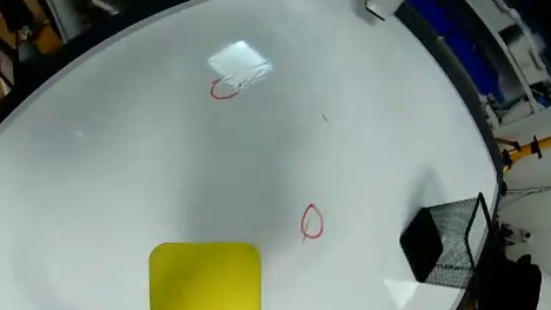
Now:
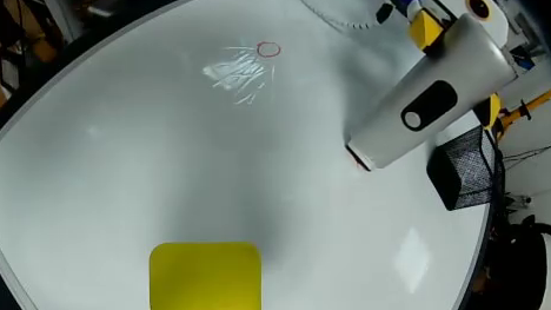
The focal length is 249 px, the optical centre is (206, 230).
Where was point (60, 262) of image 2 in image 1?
[12, 302]
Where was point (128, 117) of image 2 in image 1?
[65, 173]
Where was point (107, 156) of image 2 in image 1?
[46, 213]
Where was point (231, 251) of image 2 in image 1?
moved
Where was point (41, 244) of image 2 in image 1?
out of view
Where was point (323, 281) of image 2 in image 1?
out of view
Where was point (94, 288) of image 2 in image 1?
out of view
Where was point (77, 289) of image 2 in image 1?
out of view
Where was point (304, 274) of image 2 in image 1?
out of view
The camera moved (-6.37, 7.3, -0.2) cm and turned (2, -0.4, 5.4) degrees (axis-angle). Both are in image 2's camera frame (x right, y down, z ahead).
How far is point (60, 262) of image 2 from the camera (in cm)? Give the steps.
Same point in image 1: (12, 302)
Lens distortion: too large to triangulate
Estimated depth ≈ 19.6 cm
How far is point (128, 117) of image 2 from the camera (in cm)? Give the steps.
Same point in image 1: (65, 173)
Lens distortion: too large to triangulate
Estimated depth ≈ 21.2 cm
